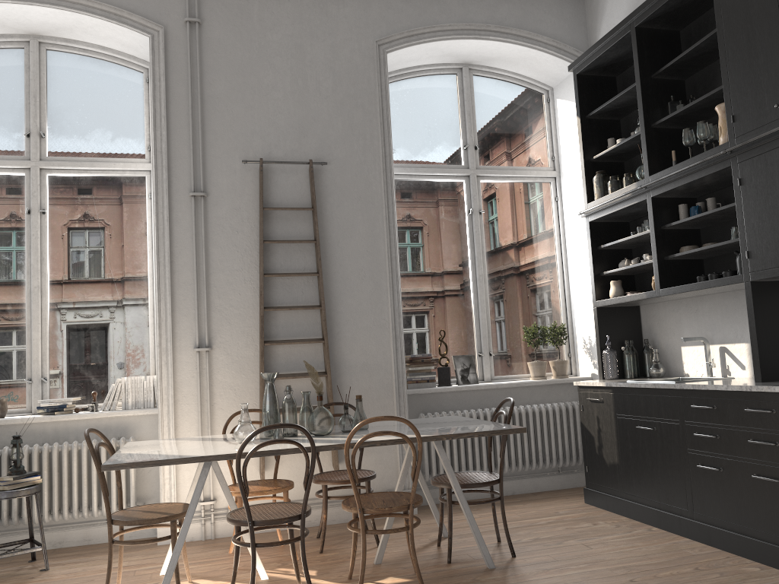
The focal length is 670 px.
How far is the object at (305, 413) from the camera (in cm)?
411.0
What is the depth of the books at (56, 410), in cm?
497.5
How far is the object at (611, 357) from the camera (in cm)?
532.3
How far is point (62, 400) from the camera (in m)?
4.99
